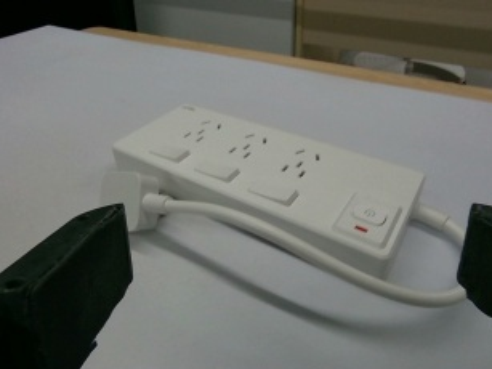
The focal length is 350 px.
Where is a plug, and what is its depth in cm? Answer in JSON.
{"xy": [127, 186], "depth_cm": 20.9}
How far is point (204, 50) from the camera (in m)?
0.573
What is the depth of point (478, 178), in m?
0.262
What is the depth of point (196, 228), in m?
0.228
